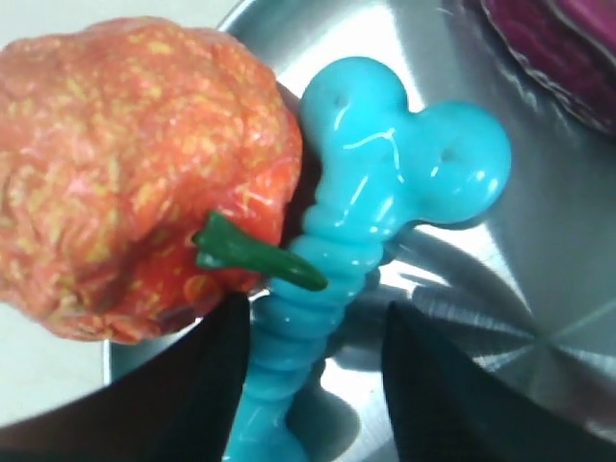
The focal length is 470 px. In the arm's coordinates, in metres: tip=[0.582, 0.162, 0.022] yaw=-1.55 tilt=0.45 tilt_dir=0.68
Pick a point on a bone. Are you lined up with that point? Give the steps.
Bone: at (336, 250)
Going straight down, the gripper lands at: (313, 346)
Error right in the image: about 0.007 m
Error up in the image: about 0.025 m
Image right, in the arm's axes = (cos(yaw), sin(yaw)) = (cos(-1.55), sin(-1.55)) = (0.021, -1.000)
Image up, in the arm's axes = (-sin(yaw), cos(yaw)) = (1.000, 0.021)
Move = error right * image right + error up * image up = 0.007 * (0.021, -1.000) + 0.025 * (1.000, 0.021) = (0.025, -0.006) m
Goal = tip + move = (0.582, 0.162) + (0.025, -0.006) = (0.607, 0.156) m
Length of the move = sqrt(0.025^2 + (-0.006)^2) = 0.026 m
Lined up (within 0.02 m)? 0.026 >= 0.02, so no
